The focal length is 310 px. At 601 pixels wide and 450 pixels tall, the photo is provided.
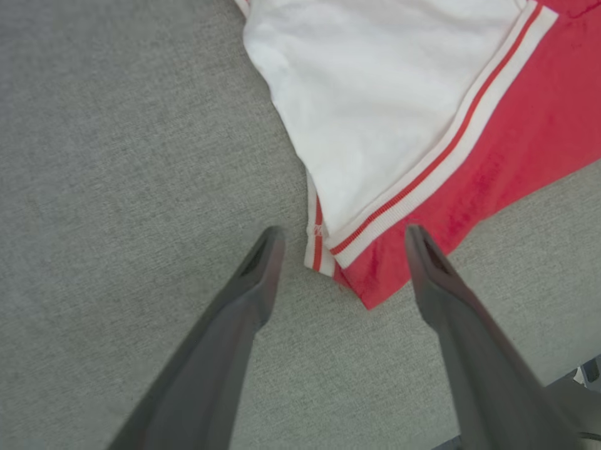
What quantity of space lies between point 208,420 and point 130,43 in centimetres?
16.1

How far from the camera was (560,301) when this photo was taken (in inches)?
7.07

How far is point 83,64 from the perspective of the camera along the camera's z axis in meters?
0.147

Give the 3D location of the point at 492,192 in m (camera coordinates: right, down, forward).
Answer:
(0.101, -0.017, 0.149)

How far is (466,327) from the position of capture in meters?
0.065

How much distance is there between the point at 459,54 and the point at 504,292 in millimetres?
138

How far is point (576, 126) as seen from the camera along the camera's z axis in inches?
5.90

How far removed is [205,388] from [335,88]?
13.1 centimetres

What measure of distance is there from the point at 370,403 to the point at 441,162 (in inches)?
5.91

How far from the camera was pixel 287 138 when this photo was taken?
0.152 meters

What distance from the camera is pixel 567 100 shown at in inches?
5.80

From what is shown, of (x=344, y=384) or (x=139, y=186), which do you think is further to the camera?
(x=344, y=384)

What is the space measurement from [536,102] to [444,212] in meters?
0.078

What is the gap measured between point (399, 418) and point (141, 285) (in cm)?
17.4

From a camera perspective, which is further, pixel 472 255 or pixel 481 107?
pixel 472 255

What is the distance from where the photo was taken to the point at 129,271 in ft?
0.530

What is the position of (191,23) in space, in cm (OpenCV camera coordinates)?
(-5.1, -9.5, 14.4)

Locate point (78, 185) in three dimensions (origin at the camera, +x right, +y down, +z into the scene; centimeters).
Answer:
(-10.6, -1.9, 15.4)

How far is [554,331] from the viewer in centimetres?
18.6

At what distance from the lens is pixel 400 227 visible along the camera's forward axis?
148mm

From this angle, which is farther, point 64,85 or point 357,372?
point 357,372
